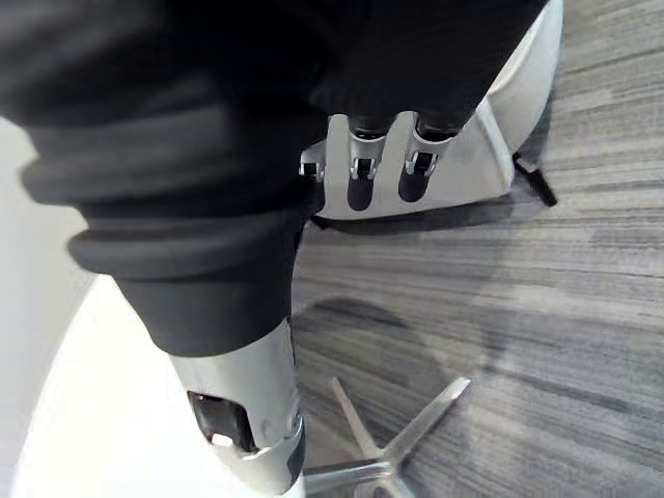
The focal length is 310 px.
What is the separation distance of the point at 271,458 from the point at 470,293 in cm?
59.2

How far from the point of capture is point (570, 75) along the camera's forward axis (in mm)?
579

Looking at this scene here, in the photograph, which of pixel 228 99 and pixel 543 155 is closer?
pixel 228 99

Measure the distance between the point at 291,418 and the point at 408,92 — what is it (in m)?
0.090

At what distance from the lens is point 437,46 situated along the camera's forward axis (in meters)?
0.060

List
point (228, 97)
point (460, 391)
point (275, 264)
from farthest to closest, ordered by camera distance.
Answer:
point (460, 391) > point (275, 264) > point (228, 97)

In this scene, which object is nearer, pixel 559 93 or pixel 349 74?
pixel 349 74

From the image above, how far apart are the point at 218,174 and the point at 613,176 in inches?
26.29

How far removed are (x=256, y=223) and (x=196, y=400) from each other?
0.045 metres

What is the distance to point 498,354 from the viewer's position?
531 mm

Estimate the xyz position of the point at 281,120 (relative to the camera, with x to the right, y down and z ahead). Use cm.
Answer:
(-0.7, -2.4, 5.3)

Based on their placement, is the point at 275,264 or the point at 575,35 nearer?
the point at 275,264

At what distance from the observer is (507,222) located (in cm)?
58.7

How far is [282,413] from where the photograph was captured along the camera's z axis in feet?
0.269

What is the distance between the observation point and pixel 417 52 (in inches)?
2.37

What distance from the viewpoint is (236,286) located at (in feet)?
0.209

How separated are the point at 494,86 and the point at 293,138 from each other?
15.71 inches

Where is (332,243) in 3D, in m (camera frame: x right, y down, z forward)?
(0.025, -0.052, 0.900)

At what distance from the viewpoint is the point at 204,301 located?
0.207 feet

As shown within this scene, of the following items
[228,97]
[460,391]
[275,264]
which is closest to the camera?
[228,97]

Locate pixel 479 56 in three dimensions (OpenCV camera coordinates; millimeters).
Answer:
(32, -42, 64)

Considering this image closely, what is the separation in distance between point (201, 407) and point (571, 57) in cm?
83.1

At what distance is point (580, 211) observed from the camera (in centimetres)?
51.8
